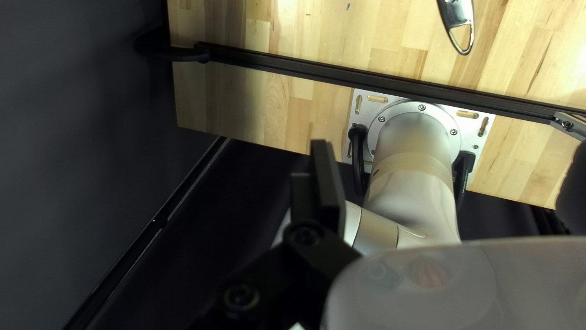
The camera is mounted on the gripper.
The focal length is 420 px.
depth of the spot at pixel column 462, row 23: 13.4 inches
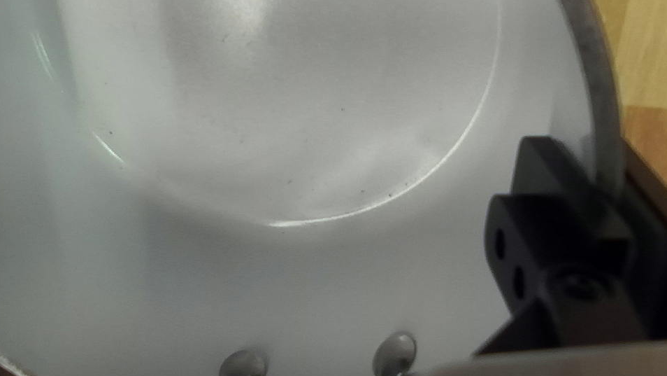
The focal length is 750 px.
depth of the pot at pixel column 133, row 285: 8.5 inches
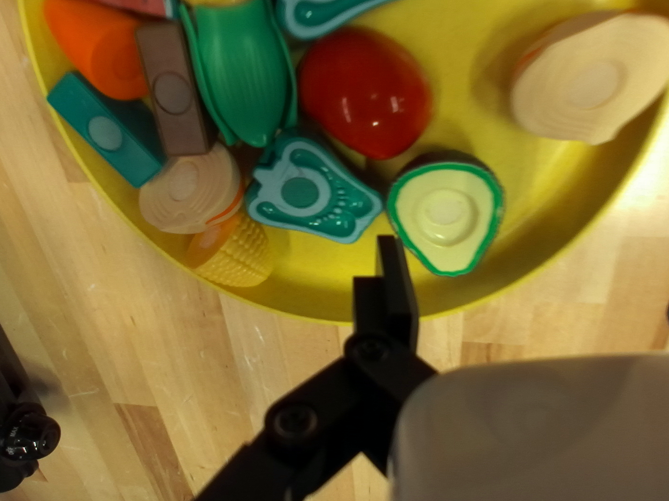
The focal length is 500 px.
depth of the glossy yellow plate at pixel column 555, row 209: 8.7 inches
